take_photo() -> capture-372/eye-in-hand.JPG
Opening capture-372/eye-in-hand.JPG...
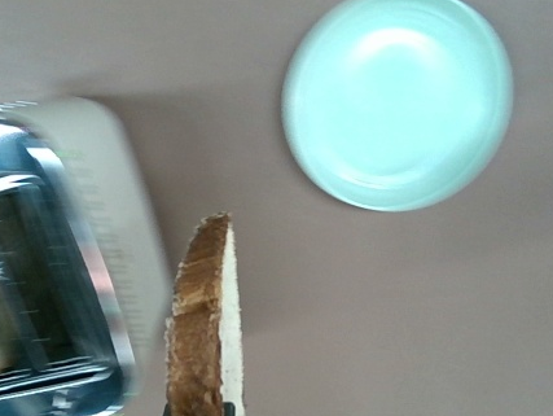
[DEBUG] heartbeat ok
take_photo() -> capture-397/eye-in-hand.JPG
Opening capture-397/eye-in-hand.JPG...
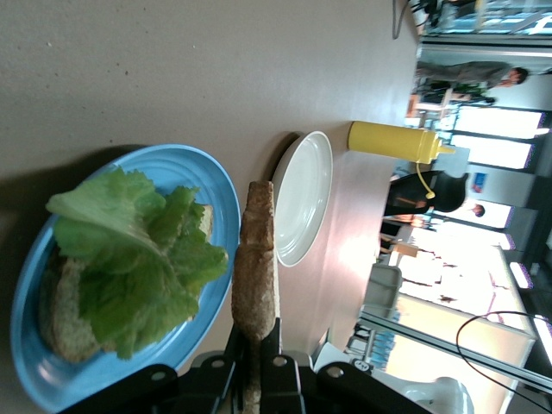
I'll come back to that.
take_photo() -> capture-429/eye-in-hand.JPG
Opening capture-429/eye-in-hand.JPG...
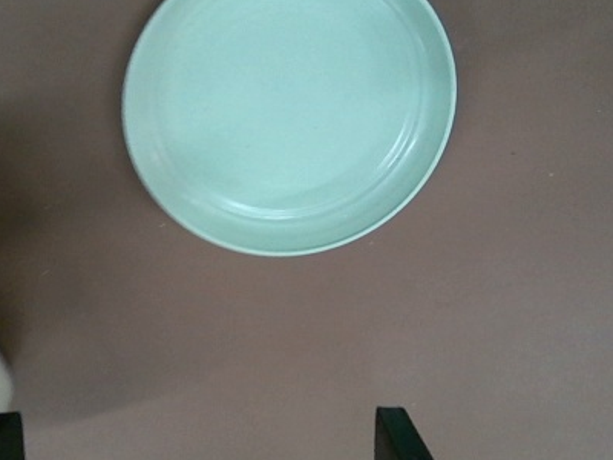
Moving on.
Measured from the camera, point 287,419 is fifty-three centimetres away.
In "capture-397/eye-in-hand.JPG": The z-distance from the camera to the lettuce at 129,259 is twenty-one centimetres.
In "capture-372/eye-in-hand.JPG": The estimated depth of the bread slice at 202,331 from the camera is fourteen centimetres.
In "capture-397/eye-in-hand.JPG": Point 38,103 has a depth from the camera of eighteen centimetres.
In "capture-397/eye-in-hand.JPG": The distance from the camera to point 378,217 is one hundred forty-one centimetres.
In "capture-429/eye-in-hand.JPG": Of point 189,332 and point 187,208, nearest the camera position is point 187,208.
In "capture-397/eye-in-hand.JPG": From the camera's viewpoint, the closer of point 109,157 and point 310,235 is point 109,157.
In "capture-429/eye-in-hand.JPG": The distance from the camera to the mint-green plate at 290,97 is thirty-seven centimetres.
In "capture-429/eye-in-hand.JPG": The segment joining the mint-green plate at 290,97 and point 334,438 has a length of thirty-three centimetres.
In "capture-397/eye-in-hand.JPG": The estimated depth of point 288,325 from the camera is sixty-five centimetres.
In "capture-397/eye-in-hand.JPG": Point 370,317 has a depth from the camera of one hundred sixty-six centimetres.
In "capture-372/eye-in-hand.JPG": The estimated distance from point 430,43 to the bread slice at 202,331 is forty-two centimetres.
